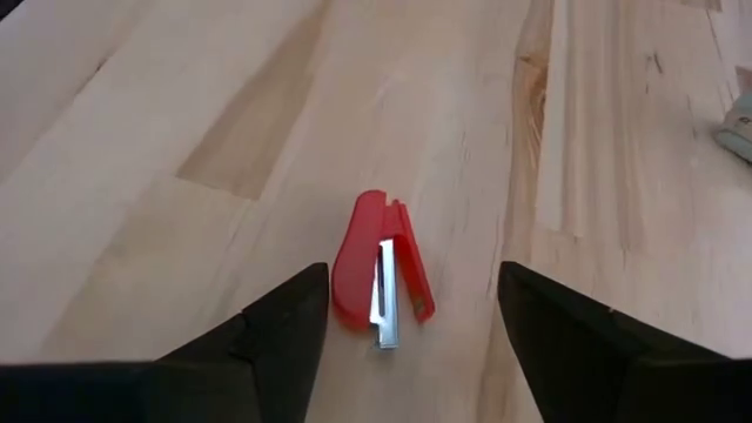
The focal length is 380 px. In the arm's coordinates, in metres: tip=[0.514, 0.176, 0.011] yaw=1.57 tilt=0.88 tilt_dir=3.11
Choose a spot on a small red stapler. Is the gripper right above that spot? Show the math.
Small red stapler: at (378, 274)
Where the gripper would land: (418, 283)
Error right in the picture ≈ -0.012 m
Error up in the picture ≈ 0.000 m
Picture right, in the arm's axes = (cos(yaw), sin(yaw)) = (cos(1.57), sin(1.57)) = (0.001, 1.000)
Picture up, in the arm's axes = (-sin(yaw), cos(yaw)) = (-1.000, 0.001)
Move = error right × picture right + error up × picture up = -0.012 × (0.001, 1.000) + 0.000 × (-1.000, 0.001) = (0.000, -0.012) m
New position = tip + move = (0.514, 0.176) + (0.000, -0.012) = (0.514, 0.164) m
Length of the move = √(0.000² + (-0.012)²) = 0.012 m
Lined up (within 0.02 m)? 0.012 < 0.02, so yes
